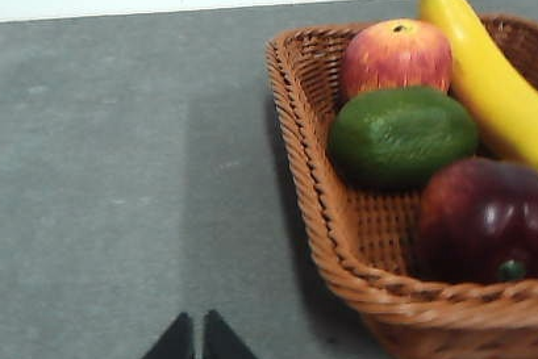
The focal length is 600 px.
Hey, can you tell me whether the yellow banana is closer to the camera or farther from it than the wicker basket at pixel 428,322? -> farther
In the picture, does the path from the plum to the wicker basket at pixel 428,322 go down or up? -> down
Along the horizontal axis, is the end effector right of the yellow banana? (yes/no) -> no
